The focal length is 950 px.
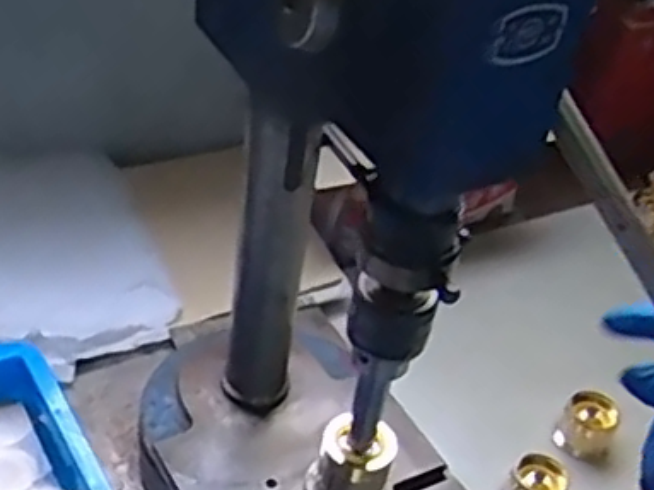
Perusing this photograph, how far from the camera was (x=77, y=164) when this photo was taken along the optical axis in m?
0.863

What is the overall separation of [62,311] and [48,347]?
1.72 inches

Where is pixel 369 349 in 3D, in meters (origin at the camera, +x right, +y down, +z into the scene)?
(0.021, 0.051, 0.462)

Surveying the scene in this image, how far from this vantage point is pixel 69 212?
83.4 cm

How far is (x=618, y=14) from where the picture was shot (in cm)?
97.4

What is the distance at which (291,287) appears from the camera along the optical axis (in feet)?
1.913

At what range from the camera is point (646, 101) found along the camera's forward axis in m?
1.024

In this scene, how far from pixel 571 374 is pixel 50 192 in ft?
1.536

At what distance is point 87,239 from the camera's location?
32.34 inches

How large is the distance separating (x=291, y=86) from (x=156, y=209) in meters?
0.489

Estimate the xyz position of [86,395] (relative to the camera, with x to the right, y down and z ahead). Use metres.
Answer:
(-0.178, 0.111, 0.685)

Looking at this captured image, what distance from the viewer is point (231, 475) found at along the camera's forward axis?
0.591 metres

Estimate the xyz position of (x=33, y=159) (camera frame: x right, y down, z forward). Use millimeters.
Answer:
(-262, -74, 850)

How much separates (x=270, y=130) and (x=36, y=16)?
39.7 centimetres

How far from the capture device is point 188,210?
928 mm

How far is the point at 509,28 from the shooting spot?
13.33 inches
